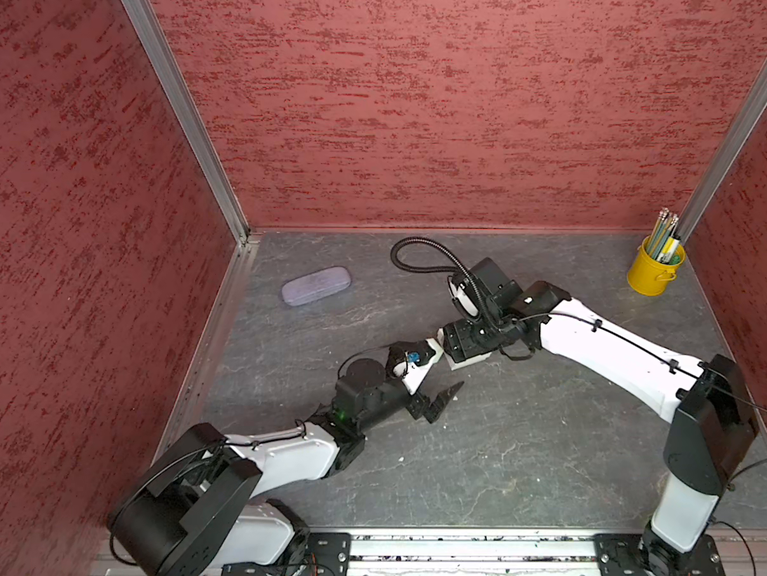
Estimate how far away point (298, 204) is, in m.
1.202
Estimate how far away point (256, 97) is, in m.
0.970
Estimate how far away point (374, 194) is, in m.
1.166
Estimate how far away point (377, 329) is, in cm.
104.9
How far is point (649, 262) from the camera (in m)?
1.044
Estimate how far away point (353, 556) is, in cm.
76.8
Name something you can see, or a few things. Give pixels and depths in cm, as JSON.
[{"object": "colored pencils bundle", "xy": [663, 246], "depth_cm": 105.4}, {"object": "purple glasses case", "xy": [312, 285], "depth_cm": 107.8}, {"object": "yellow pencil cup", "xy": [645, 275], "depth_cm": 105.5}]
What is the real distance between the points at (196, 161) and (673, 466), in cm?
109.7
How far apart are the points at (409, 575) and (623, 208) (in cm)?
96.7
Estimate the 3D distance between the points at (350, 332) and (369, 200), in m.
0.352
